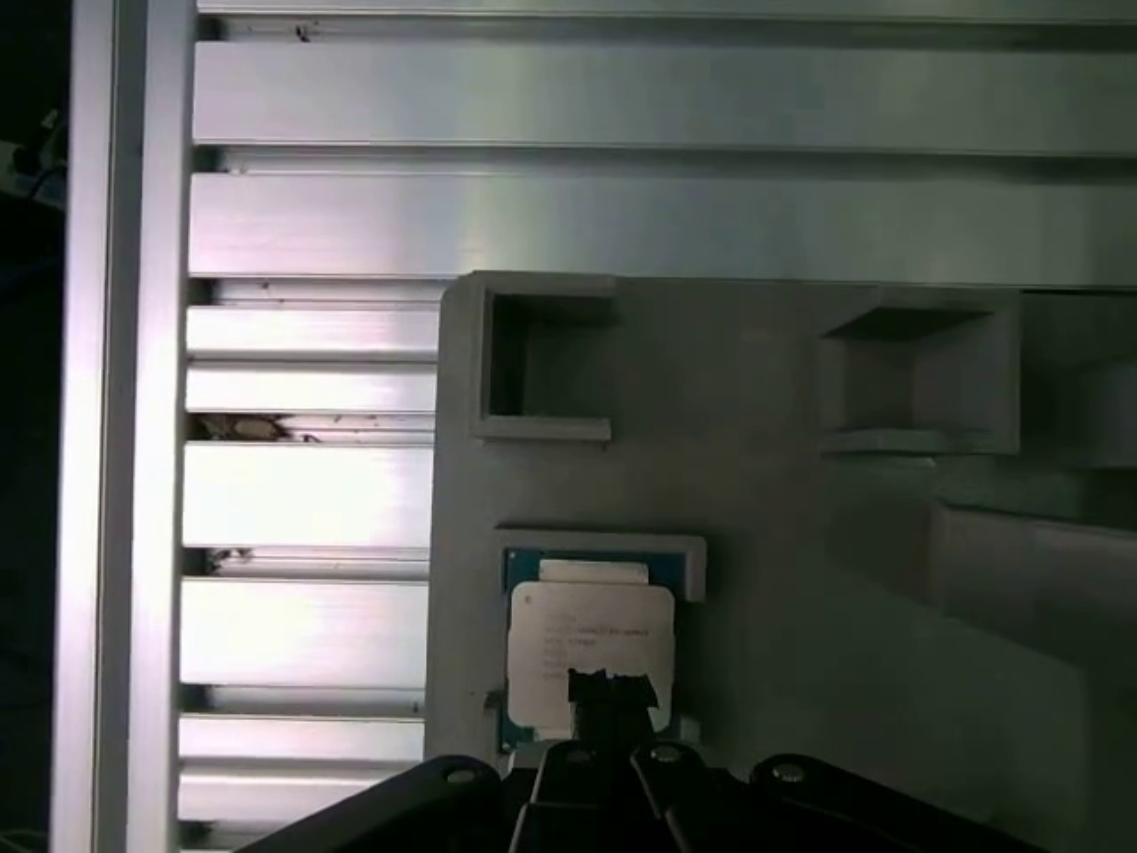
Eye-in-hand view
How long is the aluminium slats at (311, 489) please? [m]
That's around 0.072 meters.
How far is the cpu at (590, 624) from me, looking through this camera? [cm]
Depth: 18.2 centimeters.
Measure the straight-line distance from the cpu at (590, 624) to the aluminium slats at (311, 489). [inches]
3.5 inches or so.
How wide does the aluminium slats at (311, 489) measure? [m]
The aluminium slats at (311, 489): about 0.030 meters.
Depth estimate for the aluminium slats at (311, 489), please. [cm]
Its depth is about 20.4 centimeters.
